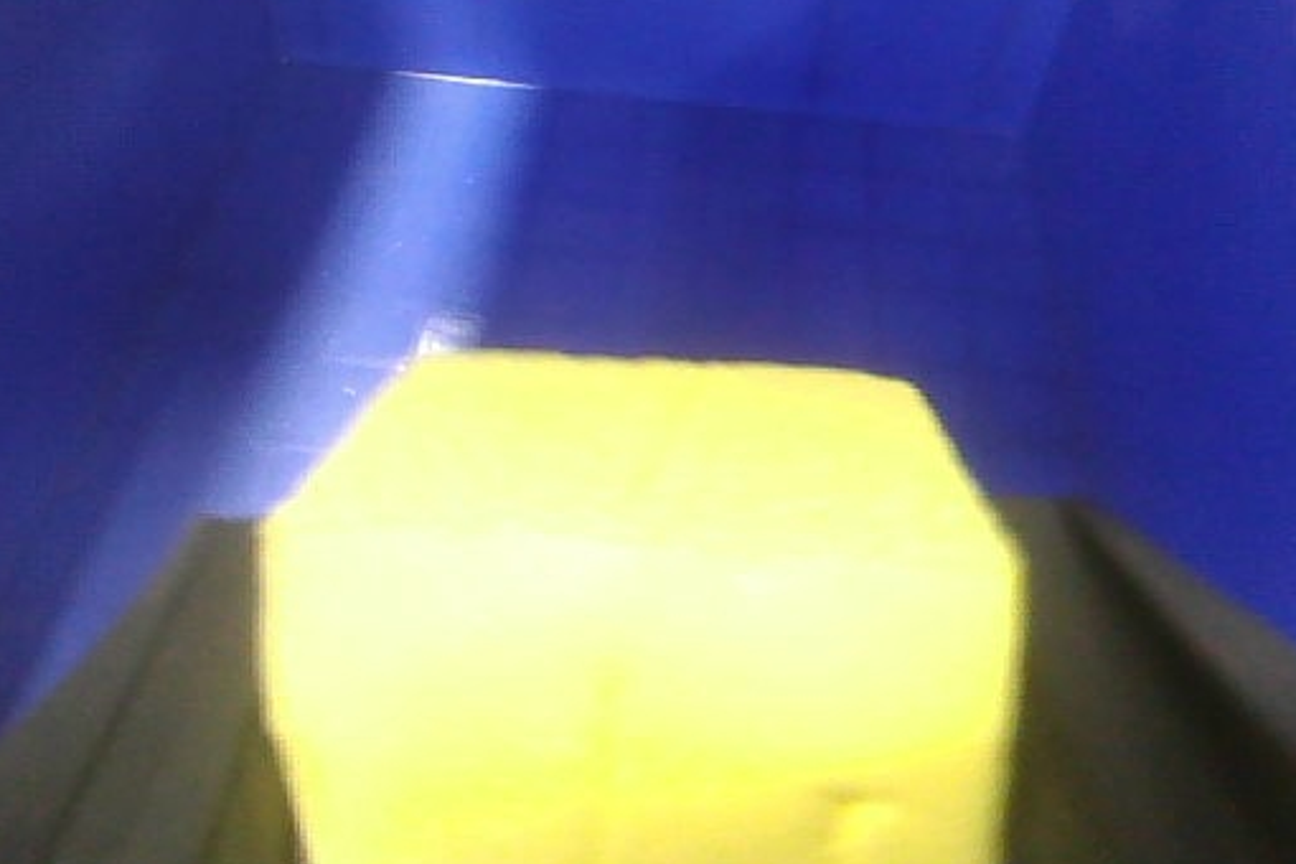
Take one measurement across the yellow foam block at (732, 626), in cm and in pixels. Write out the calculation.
Actual size ≈ 4.8 cm
Endpoints: (265, 626), (1020, 626)
Size in the image = 1020 − 265 = 755 px
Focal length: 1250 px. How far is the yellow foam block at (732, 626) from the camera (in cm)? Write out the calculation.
Depth = focal length × actual size ÷ size in the image = 1250 × 4.8 ÷ 755 = 7.9 cm
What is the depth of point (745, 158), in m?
0.496
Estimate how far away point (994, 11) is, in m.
0.477
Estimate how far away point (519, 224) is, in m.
0.464
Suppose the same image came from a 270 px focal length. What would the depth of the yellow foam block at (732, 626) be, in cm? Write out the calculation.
Depth = focal length × actual size ÷ size in the image = 270 × 4.8 ÷ 755 = 1.7 cm
